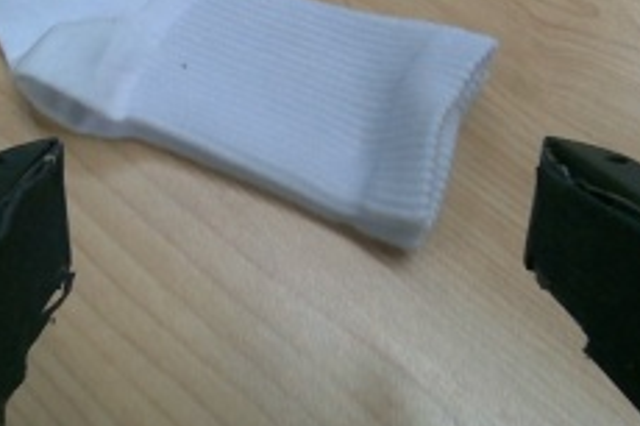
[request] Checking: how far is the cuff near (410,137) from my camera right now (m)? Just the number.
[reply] 0.171
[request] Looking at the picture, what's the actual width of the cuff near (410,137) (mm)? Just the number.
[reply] 22
